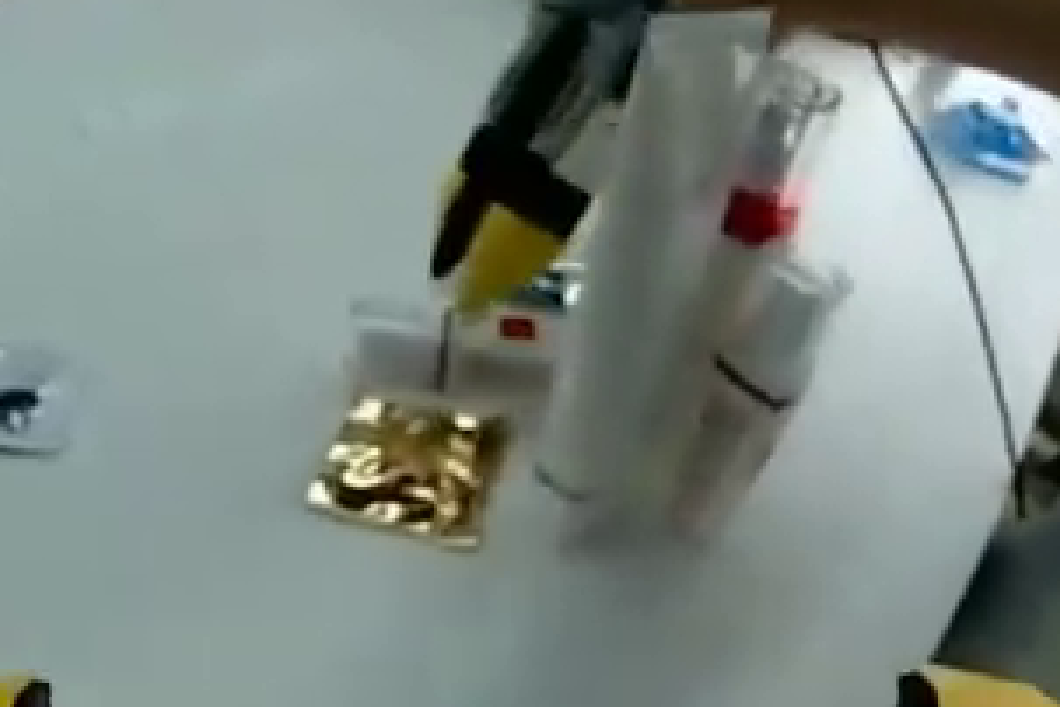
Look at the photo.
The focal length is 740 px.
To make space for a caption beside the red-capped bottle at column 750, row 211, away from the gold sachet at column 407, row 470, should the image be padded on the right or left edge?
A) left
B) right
B)
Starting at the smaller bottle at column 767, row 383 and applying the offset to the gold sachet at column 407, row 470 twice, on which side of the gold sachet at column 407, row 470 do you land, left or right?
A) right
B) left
B)
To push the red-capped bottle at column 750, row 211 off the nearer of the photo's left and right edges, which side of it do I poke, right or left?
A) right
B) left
B)
